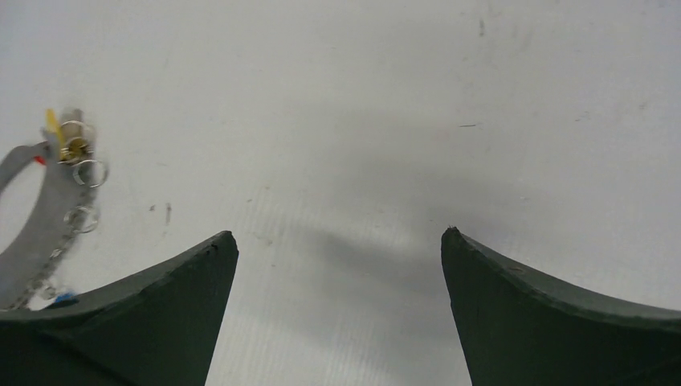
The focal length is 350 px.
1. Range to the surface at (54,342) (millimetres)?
55 mm
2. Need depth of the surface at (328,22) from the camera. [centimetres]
26.8 cm
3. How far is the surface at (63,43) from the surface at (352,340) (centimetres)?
39.1 cm
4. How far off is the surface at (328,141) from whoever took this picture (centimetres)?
25.2 cm
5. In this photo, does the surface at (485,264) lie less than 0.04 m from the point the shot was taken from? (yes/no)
No
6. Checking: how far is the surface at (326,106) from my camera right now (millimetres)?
257 mm
